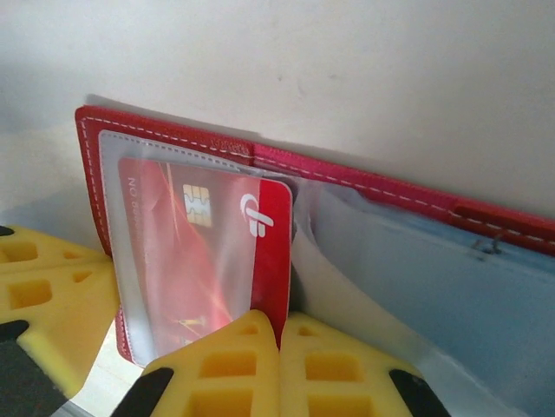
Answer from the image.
viewer distance to the surface at (127,60) (centimetres): 8.5
viewer distance to the red card @ (200,252) (centimetres): 9.3
viewer distance to the surface at (435,185) (centimetres): 6.3
